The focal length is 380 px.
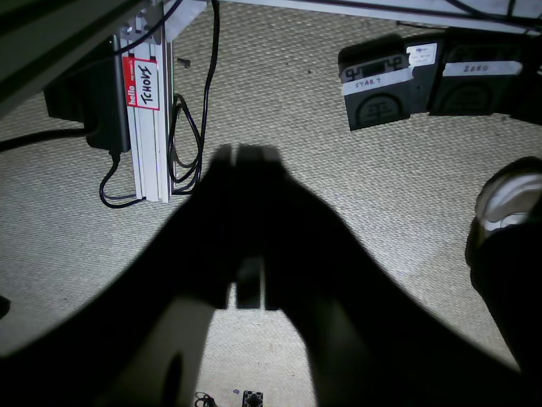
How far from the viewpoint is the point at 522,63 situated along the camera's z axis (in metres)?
0.513

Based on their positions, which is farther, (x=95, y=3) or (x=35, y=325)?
(x=35, y=325)

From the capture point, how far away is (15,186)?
2.477 feet

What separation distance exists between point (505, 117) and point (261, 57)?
15.68 inches

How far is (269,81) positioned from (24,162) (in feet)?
1.673

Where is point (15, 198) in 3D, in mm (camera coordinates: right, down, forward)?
(-544, -10, 777)

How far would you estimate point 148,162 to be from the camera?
0.617 meters

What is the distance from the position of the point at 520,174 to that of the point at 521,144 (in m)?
0.049

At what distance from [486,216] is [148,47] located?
0.626 m

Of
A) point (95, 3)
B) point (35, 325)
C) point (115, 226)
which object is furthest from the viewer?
point (35, 325)

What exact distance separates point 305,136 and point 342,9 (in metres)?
0.225

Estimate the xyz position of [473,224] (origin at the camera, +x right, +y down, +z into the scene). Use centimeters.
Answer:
(38.8, 4.1, 73.9)

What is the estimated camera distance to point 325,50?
0.551 meters

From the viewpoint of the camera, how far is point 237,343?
1.050 meters

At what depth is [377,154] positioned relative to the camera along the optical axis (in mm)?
660

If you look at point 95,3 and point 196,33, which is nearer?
point 95,3

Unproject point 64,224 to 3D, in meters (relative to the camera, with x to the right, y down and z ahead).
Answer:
(-0.457, 0.045, 0.813)

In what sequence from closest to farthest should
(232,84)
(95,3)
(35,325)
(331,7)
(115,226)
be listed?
(95,3)
(331,7)
(232,84)
(115,226)
(35,325)

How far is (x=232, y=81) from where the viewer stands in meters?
0.586

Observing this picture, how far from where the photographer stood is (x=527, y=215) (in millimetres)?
664

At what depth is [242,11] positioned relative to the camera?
52.0cm

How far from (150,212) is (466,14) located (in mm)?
634

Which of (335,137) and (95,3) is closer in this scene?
(95,3)
